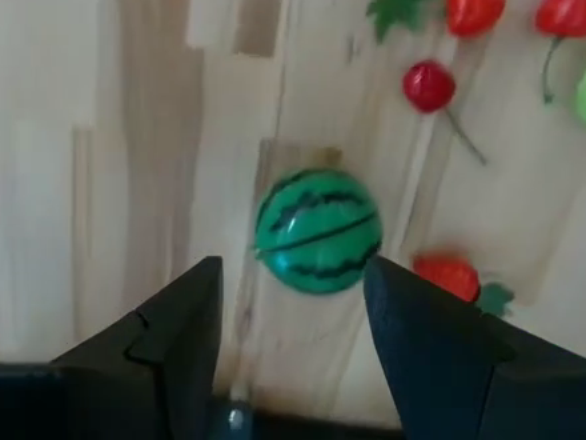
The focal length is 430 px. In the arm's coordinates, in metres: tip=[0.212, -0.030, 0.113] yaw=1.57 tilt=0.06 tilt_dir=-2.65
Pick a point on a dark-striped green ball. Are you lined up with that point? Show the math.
Dark-striped green ball: pixel (318, 231)
Spot straight below the gripper: (292, 188)
Offset right in the image ~ 0.012 m
Offset up in the image ~ -0.017 m
Image right, in the arm's axes = (cos(yaw), sin(yaw)) = (cos(1.57), sin(1.57)) = (0.001, 1.000)
Image up, in the arm's axes = (-sin(yaw), cos(yaw)) = (-1.000, 0.001)
Move = offset right * image right + offset up * image up = 0.012 * (0.001, 1.000) + (-0.017) * (-1.000, 0.001) = (0.017, 0.012) m
Goal = tip + move = (0.212, -0.030) + (0.017, 0.012) = (0.229, -0.018) m
Length of the move = sqrt(0.017**2 + 0.012**2) = 0.021 m
Lined up (within 0.02 m)? 0.021 >= 0.02, so no
